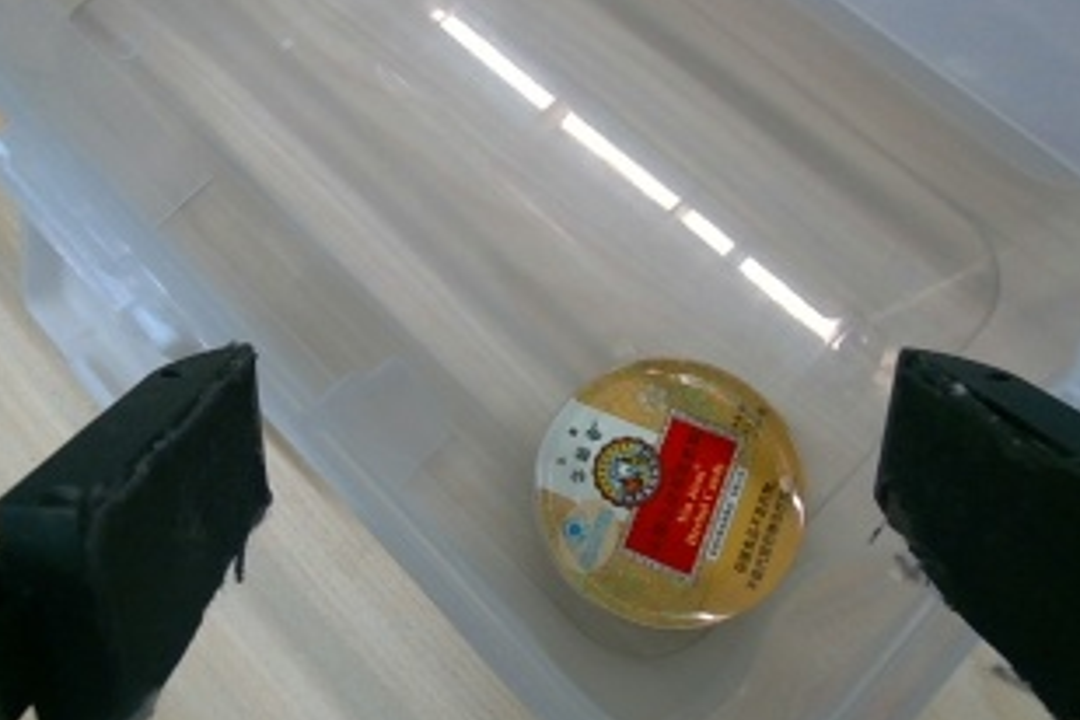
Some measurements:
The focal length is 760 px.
By my estimate, the red label is 190 millimeters from the camera.
In real life, the red label is about 34 millimeters long.
The round tin measures 66 millimeters across.
The breadth of the red label is about 15 millimeters.
